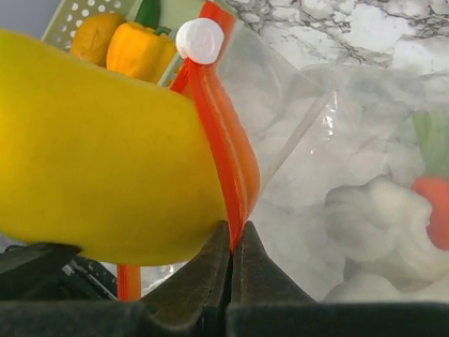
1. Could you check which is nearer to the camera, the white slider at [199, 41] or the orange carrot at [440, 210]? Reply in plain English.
Comparing the white slider at [199, 41] and the orange carrot at [440, 210], the smaller distance from the camera belongs to the white slider.
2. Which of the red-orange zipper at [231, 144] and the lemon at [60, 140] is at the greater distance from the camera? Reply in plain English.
Of the red-orange zipper at [231, 144] and the lemon at [60, 140], the camera is farther from the red-orange zipper.
